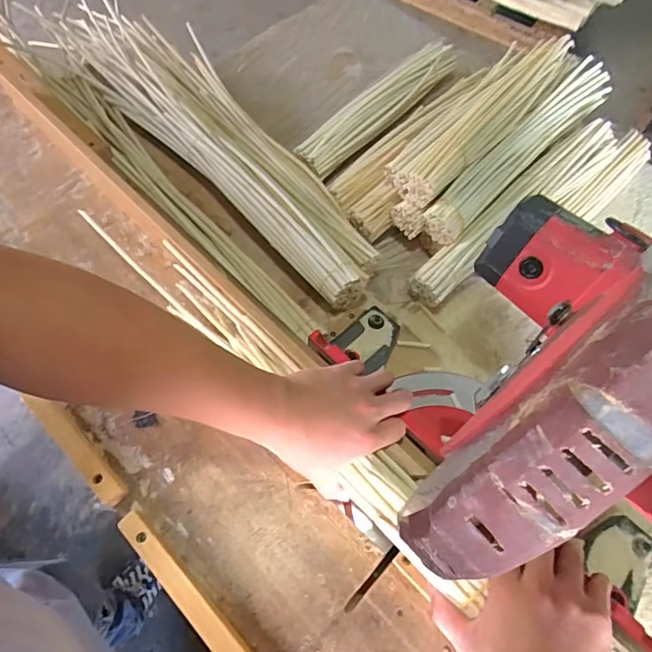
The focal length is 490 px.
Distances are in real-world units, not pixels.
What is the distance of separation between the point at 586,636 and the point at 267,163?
0.671 meters

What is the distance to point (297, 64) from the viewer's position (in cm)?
91.3

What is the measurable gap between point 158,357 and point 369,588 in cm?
29.7

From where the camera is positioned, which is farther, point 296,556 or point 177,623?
point 177,623

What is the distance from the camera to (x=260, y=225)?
26.50 inches

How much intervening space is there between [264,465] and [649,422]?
0.373 meters

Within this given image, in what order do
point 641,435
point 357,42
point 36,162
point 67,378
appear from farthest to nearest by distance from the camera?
1. point 357,42
2. point 36,162
3. point 67,378
4. point 641,435

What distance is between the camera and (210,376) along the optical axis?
34.7cm

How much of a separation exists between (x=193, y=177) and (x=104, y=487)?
0.488 metres

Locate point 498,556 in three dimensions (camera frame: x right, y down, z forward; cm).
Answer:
(7.8, 10.4, 21.9)

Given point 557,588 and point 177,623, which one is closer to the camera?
point 557,588

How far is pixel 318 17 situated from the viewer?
3.184ft

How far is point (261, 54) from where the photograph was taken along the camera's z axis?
3.026 feet

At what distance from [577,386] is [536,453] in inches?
1.25

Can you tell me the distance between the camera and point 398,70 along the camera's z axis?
856 millimetres

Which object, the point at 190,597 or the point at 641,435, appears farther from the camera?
the point at 190,597

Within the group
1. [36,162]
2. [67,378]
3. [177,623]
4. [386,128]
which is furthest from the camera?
[177,623]

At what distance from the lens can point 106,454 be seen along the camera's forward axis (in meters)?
0.486

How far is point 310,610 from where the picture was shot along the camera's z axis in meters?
0.433

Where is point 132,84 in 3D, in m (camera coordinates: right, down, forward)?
(-0.311, -0.387, 0.781)

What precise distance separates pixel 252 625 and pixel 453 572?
0.256m

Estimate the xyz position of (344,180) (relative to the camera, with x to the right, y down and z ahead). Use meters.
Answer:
(0.028, -0.225, 0.750)

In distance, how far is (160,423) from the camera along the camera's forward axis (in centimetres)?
50.5
